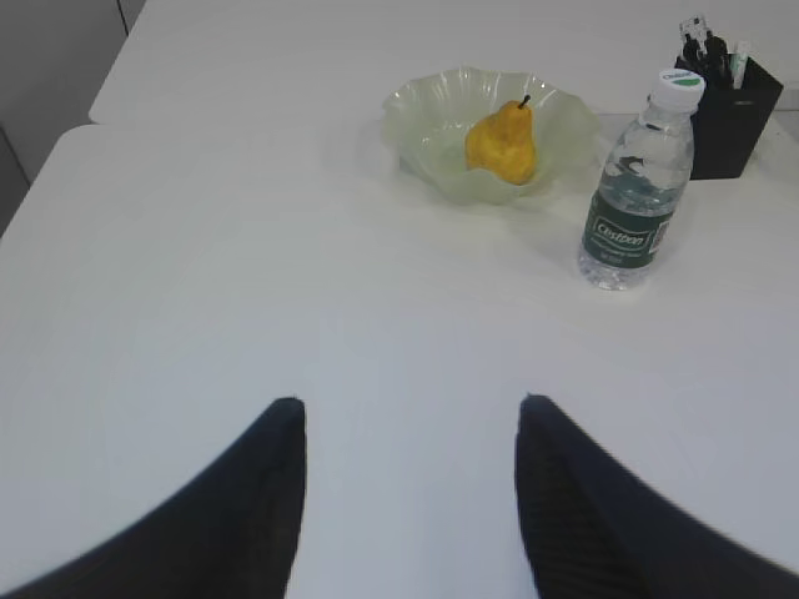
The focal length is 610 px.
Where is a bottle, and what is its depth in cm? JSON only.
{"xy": [651, 161], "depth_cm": 43.9}
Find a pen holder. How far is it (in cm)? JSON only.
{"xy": [730, 117], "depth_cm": 58.8}
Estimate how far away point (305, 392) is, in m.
0.434
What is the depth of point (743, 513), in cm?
37.8
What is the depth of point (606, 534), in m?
0.074
